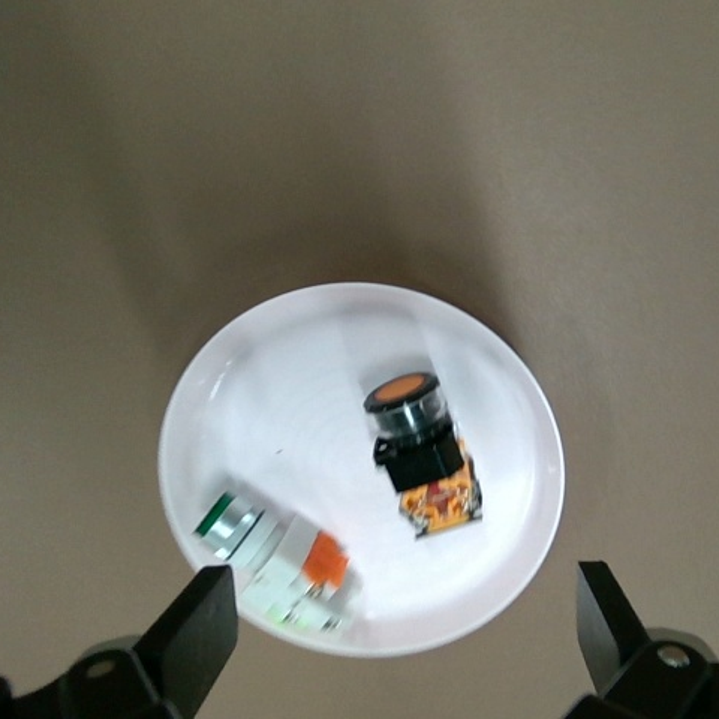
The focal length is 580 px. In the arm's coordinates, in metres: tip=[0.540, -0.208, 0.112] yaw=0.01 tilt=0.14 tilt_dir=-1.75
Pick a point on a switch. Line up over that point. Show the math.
Switch: at (418, 447)
Spot straight below the gripper: (421, 450)
Error right in the image ≈ -0.002 m
Error up in the image ≈ 0.002 m
Image right, in the arm's axes = (cos(yaw), sin(yaw)) = (cos(0.01), sin(0.01)) = (1.000, 0.010)
Image up, in the arm's axes = (-sin(yaw), cos(yaw)) = (-0.010, 1.000)
Move = error right × image right + error up × image up = -0.002 × (1.000, 0.010) + 0.002 × (-0.010, 1.000) = (-0.002, 0.002) m
Goal = tip + move = (0.540, -0.208) + (-0.002, 0.002) = (0.538, -0.206) m
Length of the move = √((-0.002)² + 0.002²) = 0.003 m
Lined up to begin with (within 0.02 m)? 0.003 < 0.02, so yes
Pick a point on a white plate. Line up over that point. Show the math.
White plate: at (232, 393)
Spot straight below the gripper: (421, 450)
Error right in the image ≈ -0.087 m
Error up in the image ≈ 0.020 m
Image right, in the arm's axes = (cos(yaw), sin(yaw)) = (cos(0.01), sin(0.01)) = (1.000, 0.010)
Image up, in the arm's axes = (-sin(yaw), cos(yaw)) = (-0.010, 1.000)
Move = error right × image right + error up × image up = -0.087 × (1.000, 0.010) + 0.020 × (-0.010, 1.000) = (-0.087, 0.019) m
Goal = tip + move = (0.540, -0.208) + (-0.087, 0.019) = (0.453, -0.189) m
Length of the move = √((-0.087)² + 0.019²) = 0.089 m
Lined up to begin with (within 0.02 m)? 0.089 ≥ 0.02, so no
